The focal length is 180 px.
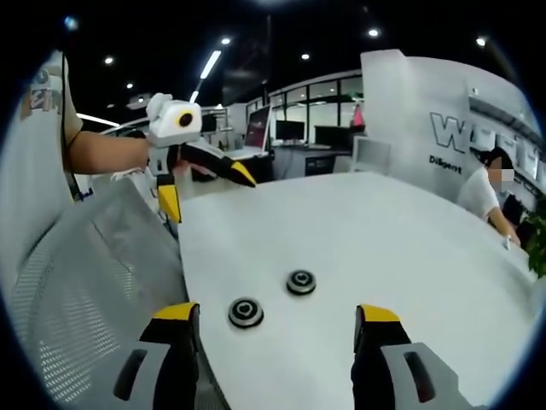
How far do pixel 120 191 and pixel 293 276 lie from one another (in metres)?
0.338

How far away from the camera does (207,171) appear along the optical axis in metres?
0.259

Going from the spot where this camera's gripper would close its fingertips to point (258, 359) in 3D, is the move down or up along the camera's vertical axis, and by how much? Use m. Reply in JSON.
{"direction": "down", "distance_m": 0.096}

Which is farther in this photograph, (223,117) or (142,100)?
(223,117)

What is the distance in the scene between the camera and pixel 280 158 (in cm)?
229.4

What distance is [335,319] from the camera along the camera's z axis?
0.201 metres

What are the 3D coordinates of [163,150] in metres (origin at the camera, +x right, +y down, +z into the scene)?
(-0.161, -0.094, 0.211)

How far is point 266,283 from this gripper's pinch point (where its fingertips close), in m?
0.145

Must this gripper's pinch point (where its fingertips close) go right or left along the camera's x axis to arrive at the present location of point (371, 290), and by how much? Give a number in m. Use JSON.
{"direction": "right", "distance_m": 0.147}

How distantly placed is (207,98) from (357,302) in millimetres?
5290

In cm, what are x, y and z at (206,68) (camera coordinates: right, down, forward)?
(-115.7, -249.8, 212.5)

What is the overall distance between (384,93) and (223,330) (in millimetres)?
3002

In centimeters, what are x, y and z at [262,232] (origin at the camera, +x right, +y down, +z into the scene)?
(-2.9, 3.5, 39.5)

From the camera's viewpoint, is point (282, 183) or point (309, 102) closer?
point (282, 183)

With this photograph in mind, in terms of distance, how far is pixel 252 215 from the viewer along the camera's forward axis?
0.473m

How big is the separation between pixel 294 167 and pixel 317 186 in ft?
5.042

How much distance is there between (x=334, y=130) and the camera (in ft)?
9.504

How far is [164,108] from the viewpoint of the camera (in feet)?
0.583

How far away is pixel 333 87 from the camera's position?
2846mm

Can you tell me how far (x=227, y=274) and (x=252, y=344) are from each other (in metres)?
0.131

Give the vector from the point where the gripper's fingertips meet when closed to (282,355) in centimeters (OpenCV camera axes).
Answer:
(0.4, 9.3, 3.3)

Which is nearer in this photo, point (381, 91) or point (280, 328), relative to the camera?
point (280, 328)

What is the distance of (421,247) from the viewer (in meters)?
0.326

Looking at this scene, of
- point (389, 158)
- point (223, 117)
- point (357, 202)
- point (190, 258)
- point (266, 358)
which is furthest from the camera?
point (223, 117)

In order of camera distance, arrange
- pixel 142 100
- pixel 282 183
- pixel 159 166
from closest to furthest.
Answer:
pixel 159 166, pixel 282 183, pixel 142 100

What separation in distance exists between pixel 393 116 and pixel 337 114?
1448mm

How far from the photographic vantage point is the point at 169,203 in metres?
0.211
